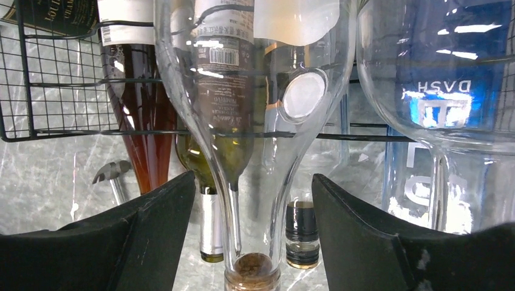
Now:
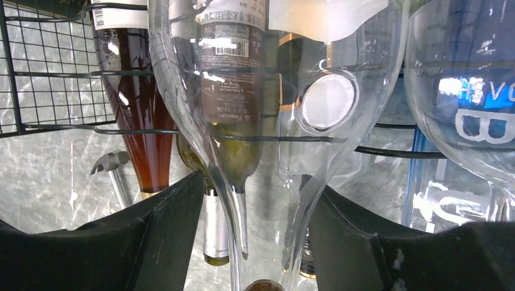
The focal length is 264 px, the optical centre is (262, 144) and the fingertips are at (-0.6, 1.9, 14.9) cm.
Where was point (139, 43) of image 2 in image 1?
[142, 58]
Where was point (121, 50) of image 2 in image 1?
[126, 63]
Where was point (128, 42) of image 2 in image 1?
[132, 57]
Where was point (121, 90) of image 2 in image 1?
[124, 98]
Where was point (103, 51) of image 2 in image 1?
[109, 65]
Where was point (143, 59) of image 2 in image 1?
[144, 74]
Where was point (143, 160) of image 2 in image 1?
[143, 165]
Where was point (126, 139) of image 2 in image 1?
[128, 145]
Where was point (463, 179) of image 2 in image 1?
[428, 164]
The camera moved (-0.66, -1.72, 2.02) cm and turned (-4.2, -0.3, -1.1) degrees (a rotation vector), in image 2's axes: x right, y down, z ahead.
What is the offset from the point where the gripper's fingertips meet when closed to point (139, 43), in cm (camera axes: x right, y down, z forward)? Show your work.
In image 1: (142, 58)
Lens distortion: small
Corrected for the turn = (142, 58) rotated by (4.2, 0.3, 1.1) degrees = (142, 34)
Parallax in y = 34 - 43 = -9 px, too small to triangulate
Depth by eye: about 22.6 cm
Right of the camera = (x - centre x) * depth / focal length = (139 - 262) * 22.6 / 264 = -10.5 cm
Down from the camera = (y - centre y) * depth / focal length = (43 - 144) * 22.6 / 264 = -8.6 cm
From the fingertips = (right, down, depth) - fingertips = (-10.5, -8.6, 22.6) - (-0.6, 1.9, 14.9) = (-9.9, -10.5, 7.7) cm
Would the fingertips close on that exact spot? no
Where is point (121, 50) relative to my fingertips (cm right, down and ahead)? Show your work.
In image 1: (126, 63)
Lens distortion: small
Corrected for the turn = (126, 63) rotated by (4.2, 0.3, 1.1) degrees = (126, 39)
Parallax in y = 39 - 50 = -11 px
Pixels from centre = 39 - 144 = -105 px
Depth = (focal length * move down - pixels from centre * move ahead) / parallax = (264 * (-1.72) - (-105) * 2.02) / (-11) = (-454.08 - (-212.1)) / (-11) = -241.98 / (-11) = 22.0 cm
Right of the camera = (x - centre x) * depth / focal length = (121 - 262) * 22.0 / 264 = -11.8 cm
Down from the camera = (y - centre y) * depth / focal length = (50 - 144) * 22.0 / 264 = -7.8 cm
From the fingertips = (right, down, depth) - fingertips = (-11.8, -7.8, 22.0) - (-0.6, 1.9, 14.9) = (-11.2, -9.7, 7.1) cm
Would the fingertips close on that exact spot? no
